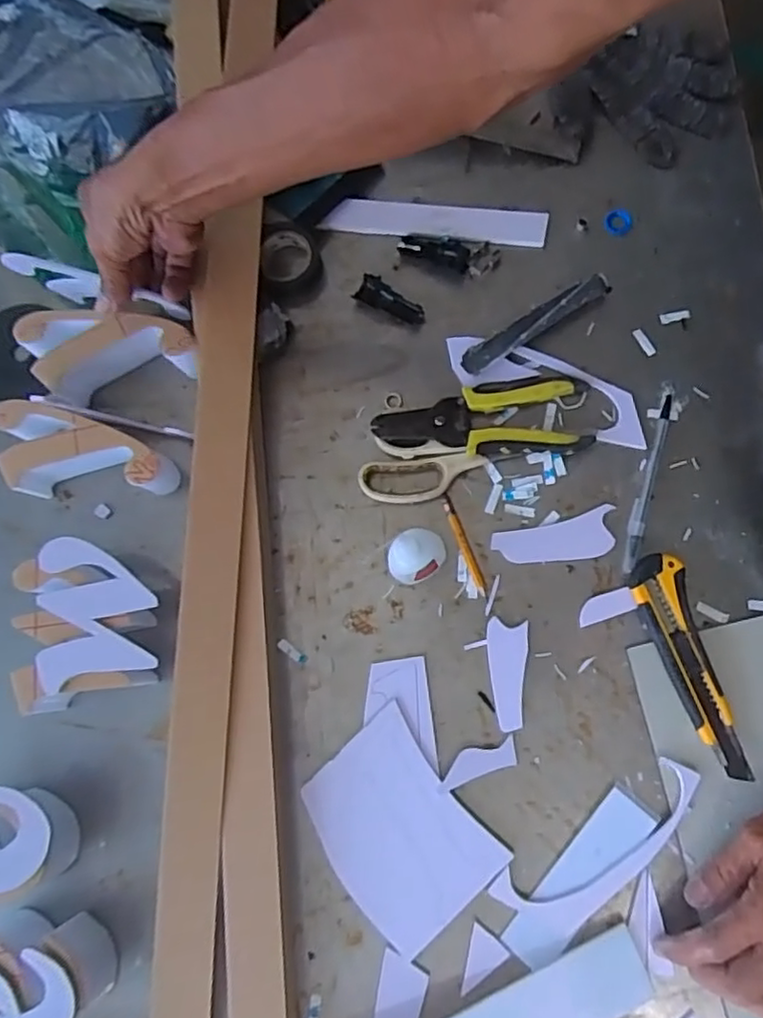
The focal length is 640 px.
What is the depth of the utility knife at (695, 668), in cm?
48.0
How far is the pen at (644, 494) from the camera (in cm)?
51.5
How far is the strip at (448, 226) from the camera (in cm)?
56.7
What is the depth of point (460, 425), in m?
0.512
